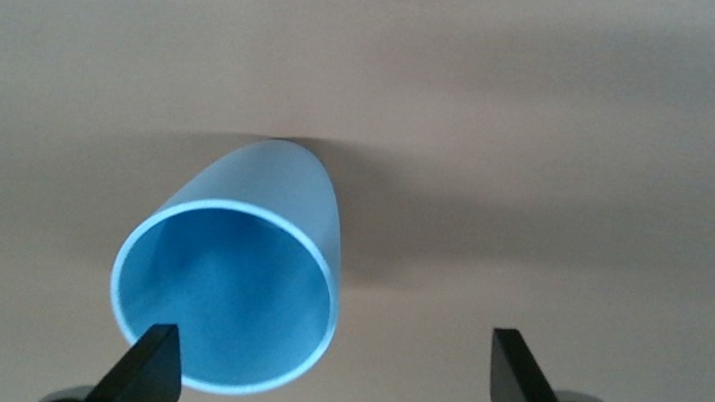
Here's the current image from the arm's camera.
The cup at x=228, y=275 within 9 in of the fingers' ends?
yes
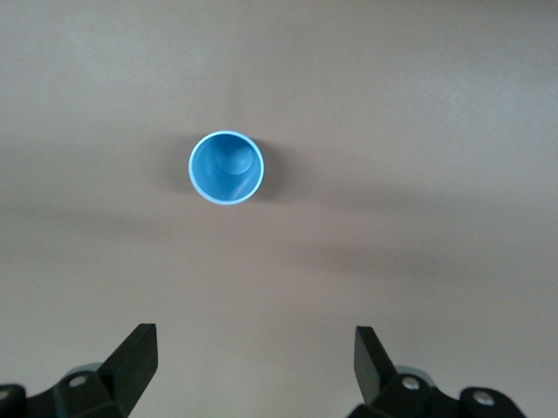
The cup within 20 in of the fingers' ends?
yes
